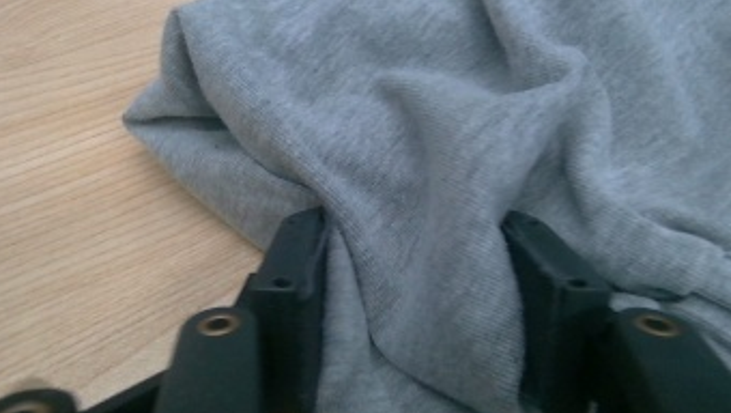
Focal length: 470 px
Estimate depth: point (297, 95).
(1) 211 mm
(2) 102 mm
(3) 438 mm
2
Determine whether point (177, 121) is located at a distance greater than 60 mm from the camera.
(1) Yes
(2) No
1
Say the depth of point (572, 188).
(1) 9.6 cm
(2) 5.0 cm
1
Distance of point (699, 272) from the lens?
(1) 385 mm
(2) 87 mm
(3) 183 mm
2
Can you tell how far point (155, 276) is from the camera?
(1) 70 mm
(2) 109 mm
2
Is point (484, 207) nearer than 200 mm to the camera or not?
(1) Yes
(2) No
1
